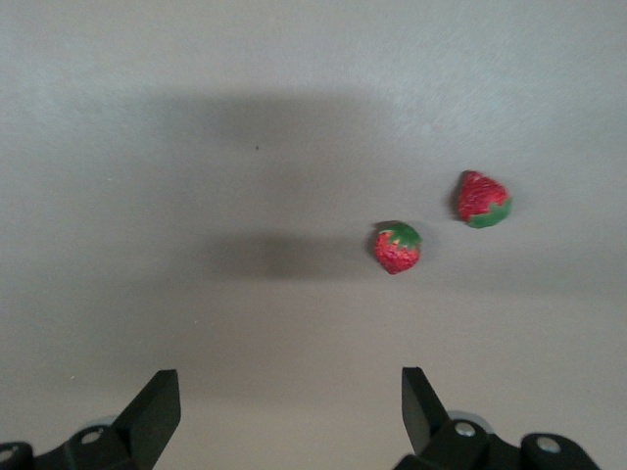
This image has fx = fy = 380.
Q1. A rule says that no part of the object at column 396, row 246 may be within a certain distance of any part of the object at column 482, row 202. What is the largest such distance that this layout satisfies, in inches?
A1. approx. 1.2 in

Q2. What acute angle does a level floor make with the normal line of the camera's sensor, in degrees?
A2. approx. 71°

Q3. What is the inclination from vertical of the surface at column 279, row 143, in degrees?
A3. approx. 90°

